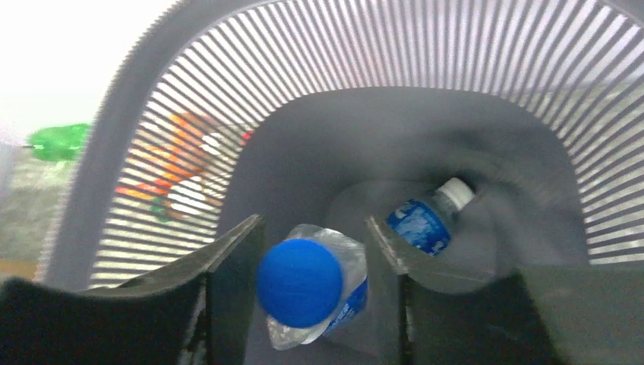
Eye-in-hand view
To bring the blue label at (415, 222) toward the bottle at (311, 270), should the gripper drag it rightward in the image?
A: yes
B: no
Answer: B
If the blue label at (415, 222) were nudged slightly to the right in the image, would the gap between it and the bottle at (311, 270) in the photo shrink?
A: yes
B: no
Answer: B
